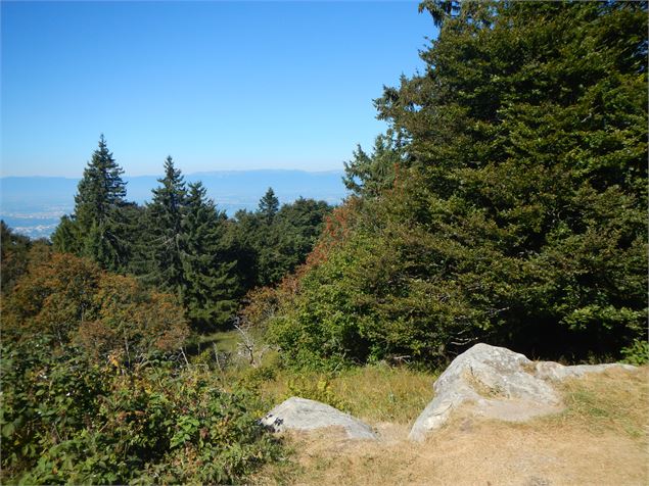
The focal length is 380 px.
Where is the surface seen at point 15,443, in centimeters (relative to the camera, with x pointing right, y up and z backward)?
(-307, -200, -379)

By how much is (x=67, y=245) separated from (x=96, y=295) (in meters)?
19.8

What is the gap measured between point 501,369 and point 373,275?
493 cm

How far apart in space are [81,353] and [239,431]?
7.05 feet

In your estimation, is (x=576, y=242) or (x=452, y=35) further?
(x=452, y=35)

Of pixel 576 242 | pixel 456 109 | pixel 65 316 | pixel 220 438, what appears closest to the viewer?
pixel 220 438

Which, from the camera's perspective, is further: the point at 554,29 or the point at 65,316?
the point at 65,316

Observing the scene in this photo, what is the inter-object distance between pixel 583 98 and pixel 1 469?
12261 mm

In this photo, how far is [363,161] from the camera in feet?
81.7

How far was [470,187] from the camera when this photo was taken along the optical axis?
10.4 m

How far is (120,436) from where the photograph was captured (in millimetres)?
4133

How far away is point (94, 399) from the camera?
4.19 meters

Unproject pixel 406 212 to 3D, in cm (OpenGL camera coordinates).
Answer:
(267, 99, -1246)

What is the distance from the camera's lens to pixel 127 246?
3809cm

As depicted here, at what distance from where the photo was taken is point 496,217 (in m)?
10.3

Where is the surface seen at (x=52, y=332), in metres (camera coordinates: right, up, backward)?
(-15.29, -5.03, -21.42)

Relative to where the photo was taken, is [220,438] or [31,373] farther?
[220,438]

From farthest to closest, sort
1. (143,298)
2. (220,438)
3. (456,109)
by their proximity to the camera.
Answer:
(143,298)
(456,109)
(220,438)

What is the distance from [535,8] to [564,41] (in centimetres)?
144

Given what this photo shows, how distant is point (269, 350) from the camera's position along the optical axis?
23.2m

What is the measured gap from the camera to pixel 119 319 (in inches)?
869

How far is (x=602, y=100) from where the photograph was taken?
930 cm

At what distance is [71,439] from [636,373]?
928cm
